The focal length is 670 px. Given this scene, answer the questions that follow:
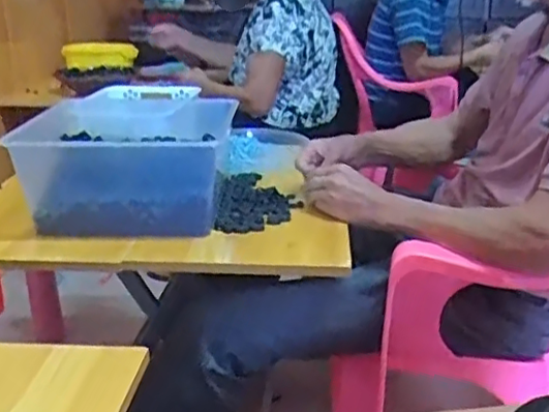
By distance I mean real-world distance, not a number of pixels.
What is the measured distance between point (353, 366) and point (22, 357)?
508 mm

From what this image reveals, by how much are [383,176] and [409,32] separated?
83.4 centimetres

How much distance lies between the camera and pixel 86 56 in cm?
221.2

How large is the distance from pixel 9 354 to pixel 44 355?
0.03 metres

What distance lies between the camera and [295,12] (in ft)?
5.32

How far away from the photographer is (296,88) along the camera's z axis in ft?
5.70

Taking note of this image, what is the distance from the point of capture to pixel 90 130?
114.3 cm

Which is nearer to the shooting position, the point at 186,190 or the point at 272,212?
the point at 186,190

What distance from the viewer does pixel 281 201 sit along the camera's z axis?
1.04m

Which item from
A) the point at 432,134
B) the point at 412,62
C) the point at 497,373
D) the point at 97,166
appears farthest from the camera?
the point at 412,62

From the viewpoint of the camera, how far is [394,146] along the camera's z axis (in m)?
1.16

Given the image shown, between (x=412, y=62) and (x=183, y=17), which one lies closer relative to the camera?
(x=412, y=62)

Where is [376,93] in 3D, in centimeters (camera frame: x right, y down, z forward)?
(31.9, -35.0, 210.0)

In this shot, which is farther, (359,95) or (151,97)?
(359,95)

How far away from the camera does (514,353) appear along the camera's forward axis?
3.238 feet

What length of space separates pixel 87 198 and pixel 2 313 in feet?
3.50

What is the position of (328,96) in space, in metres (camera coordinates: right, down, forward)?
(0.144, -0.293, 1.807)

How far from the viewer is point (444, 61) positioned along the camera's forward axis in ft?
6.69

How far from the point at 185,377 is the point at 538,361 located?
1.728 feet

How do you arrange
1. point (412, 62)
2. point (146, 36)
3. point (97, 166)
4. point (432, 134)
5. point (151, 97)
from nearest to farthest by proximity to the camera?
point (97, 166), point (432, 134), point (151, 97), point (412, 62), point (146, 36)

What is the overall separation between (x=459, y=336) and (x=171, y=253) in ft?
1.42

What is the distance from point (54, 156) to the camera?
910 mm

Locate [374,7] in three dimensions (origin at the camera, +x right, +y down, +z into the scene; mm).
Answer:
(312, -616, 2094)
